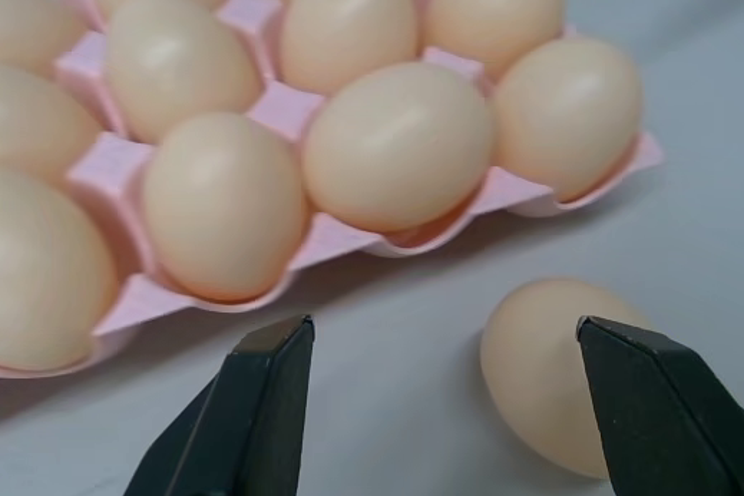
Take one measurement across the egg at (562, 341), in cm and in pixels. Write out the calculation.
True span ≈ 3.9 cm
Edges: (532, 450), (579, 281)
Span in pixels = √((579 − 532)² + (450 − 281)²) = 175 px
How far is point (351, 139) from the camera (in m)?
0.123
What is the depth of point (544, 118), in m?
0.136
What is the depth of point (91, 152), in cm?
13.9
